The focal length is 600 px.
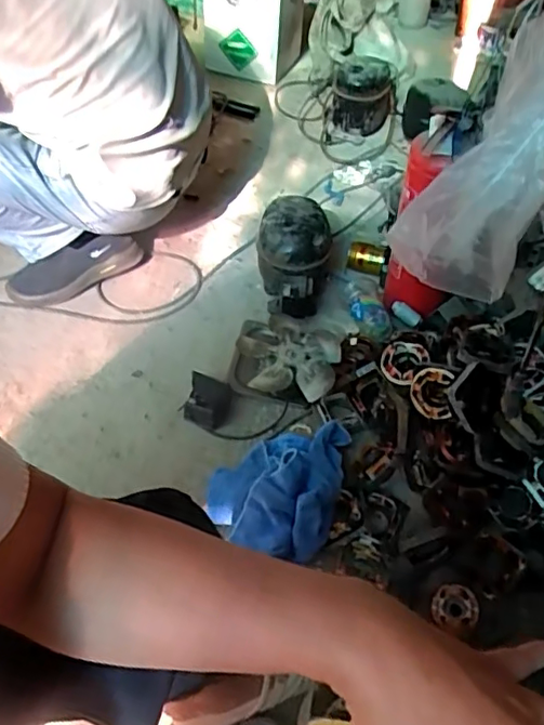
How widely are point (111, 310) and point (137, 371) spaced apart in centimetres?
17.9

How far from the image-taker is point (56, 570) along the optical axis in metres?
0.340

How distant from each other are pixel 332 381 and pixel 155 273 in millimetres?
484

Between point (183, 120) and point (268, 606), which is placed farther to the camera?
point (183, 120)

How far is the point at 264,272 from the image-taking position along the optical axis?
118.4cm

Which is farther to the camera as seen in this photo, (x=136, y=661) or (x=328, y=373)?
(x=328, y=373)

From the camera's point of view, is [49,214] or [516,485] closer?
[516,485]

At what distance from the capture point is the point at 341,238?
1.297 meters

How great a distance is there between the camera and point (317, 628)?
293 mm

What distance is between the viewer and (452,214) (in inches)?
24.00

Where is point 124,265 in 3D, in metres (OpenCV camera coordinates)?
(-0.302, -0.200, 1.246)

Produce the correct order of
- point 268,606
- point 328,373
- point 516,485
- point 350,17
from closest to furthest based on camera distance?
point 268,606 < point 516,485 < point 328,373 < point 350,17

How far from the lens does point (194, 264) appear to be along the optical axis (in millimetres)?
1300

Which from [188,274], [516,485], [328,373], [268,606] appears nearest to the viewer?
[268,606]

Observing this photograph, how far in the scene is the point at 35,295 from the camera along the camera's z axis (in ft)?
3.970

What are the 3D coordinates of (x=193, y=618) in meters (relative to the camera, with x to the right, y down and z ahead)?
(-0.040, 0.129, 0.316)

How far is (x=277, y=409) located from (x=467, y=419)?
338 mm

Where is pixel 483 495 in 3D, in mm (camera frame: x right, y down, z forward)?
(303, 189, 861)

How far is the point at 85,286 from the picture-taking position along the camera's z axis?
4.031ft

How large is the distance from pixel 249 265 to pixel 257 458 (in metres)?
0.487

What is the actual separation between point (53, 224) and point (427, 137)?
2.242ft

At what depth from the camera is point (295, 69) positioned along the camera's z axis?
1.792 metres

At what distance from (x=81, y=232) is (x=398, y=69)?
3.739 ft
